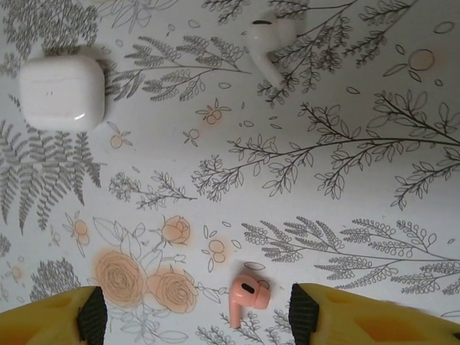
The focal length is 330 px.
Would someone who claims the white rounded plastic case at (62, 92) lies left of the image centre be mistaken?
no
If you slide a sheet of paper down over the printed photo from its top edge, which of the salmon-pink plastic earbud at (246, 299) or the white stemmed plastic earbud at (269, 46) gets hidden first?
the white stemmed plastic earbud
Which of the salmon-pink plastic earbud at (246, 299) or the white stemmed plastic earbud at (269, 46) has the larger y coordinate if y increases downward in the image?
the salmon-pink plastic earbud
